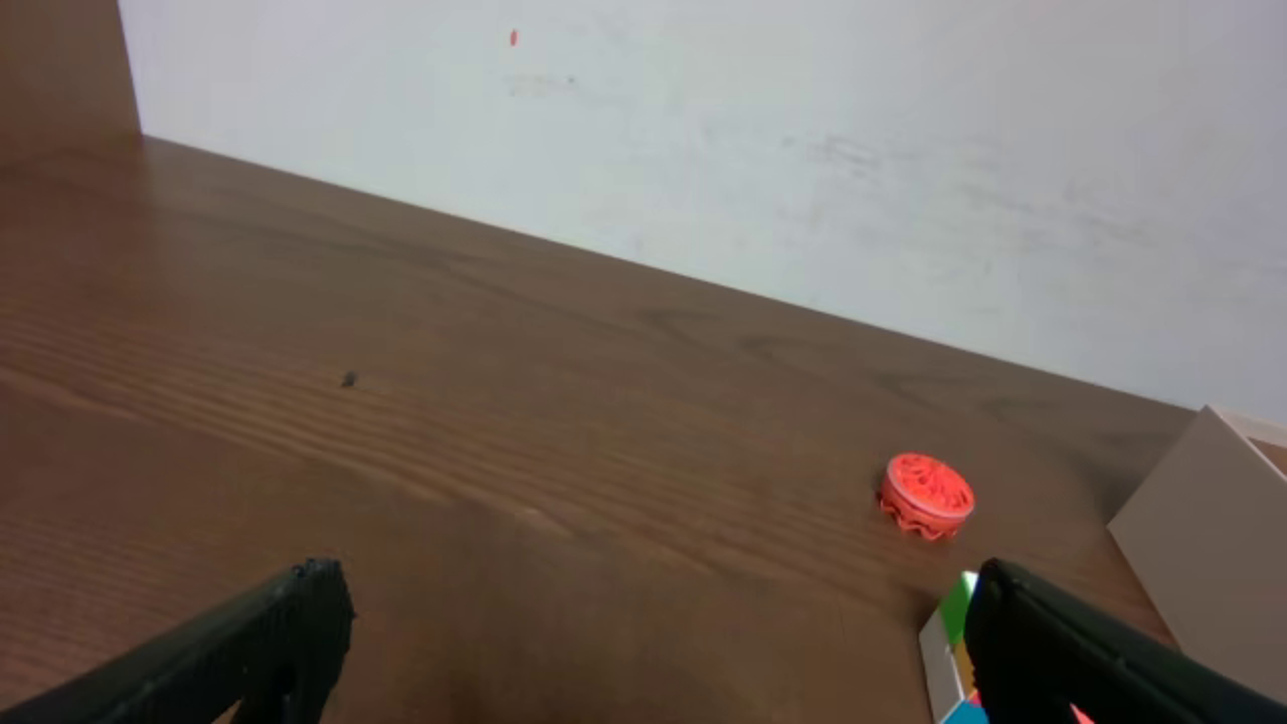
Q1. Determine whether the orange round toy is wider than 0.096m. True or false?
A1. False.

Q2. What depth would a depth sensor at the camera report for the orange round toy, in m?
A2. 0.376

